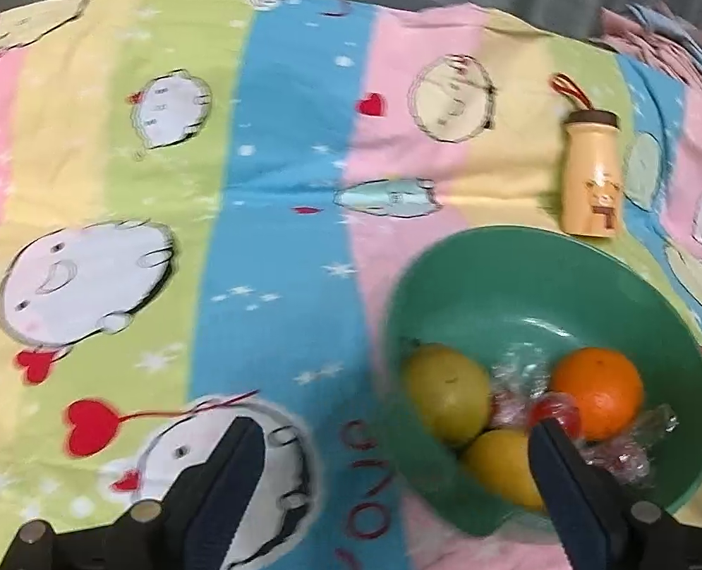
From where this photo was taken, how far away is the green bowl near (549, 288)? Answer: 11.4 in
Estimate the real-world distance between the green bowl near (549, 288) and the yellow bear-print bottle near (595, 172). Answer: 7.5 in
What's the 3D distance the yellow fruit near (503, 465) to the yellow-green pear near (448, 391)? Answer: 1.9 in
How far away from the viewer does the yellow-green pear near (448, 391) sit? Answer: 8.3 in
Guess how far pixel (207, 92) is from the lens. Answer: 14.4 in
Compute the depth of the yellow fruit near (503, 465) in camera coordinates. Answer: 7.3 in
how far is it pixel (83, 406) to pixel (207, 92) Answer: 11.4 in
